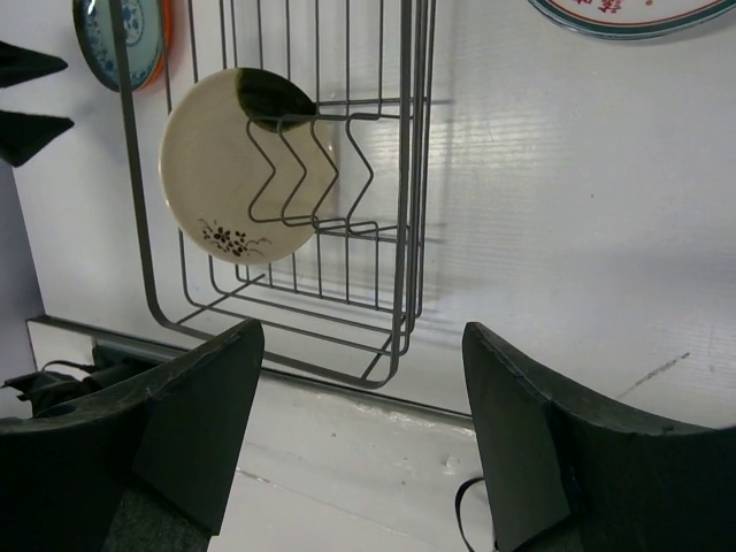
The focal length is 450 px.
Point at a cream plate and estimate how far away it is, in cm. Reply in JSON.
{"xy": [213, 169], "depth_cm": 33.1}
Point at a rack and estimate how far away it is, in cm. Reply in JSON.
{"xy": [351, 288], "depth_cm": 42.6}
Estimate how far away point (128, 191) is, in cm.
56.1
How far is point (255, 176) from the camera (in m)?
0.35
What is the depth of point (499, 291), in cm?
35.8
